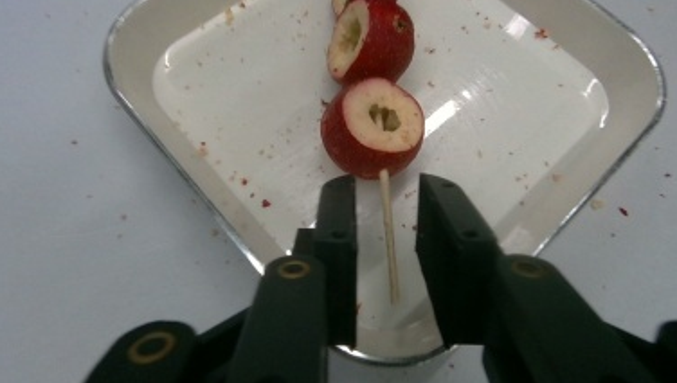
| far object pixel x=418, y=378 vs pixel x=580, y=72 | Pixel x=580, y=72. |
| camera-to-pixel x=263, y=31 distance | 15 centimeters. |
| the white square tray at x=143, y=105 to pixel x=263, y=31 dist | 5 centimeters. |
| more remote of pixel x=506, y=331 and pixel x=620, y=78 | Pixel x=620, y=78. |
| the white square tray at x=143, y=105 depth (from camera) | 13 centimeters. |
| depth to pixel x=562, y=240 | 13 centimeters. |
